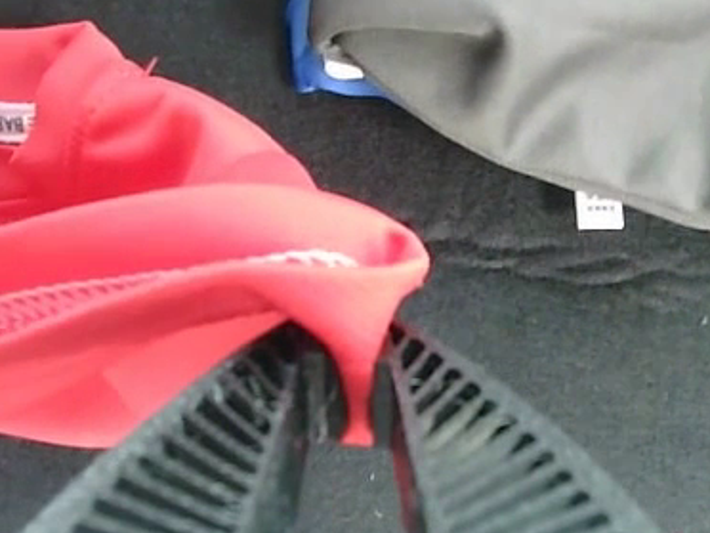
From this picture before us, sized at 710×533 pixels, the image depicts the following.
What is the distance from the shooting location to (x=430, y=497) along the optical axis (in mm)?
95

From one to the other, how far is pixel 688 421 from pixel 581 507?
19.6 cm

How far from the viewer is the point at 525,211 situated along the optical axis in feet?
0.894

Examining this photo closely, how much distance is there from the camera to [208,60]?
0.862 feet

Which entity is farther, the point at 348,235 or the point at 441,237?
the point at 441,237

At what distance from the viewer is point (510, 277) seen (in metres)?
0.267

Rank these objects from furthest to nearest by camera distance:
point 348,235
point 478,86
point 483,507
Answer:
point 478,86 → point 348,235 → point 483,507

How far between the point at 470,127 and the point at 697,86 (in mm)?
72

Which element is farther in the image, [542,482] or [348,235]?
[348,235]

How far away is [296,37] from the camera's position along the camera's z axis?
0.261 m

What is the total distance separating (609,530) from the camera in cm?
8.9

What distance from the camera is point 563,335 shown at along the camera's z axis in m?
0.267

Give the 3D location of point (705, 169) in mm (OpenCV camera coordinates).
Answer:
(99, -27, 237)

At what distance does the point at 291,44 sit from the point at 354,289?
0.530 ft

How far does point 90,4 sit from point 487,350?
0.157 metres

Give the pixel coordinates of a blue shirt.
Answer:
[302,16]

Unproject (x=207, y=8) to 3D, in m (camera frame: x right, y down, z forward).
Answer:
(-0.046, -0.080, 0.266)

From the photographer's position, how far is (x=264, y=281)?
0.413ft
